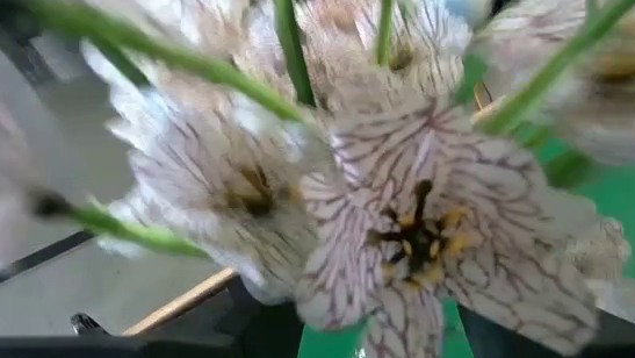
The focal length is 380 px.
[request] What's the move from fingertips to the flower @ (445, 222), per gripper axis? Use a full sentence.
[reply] The three-part move needed to put the fingertips on the flower @ (445, 222) is 0.3 in right, 1.0 in up and 1.3 in back.
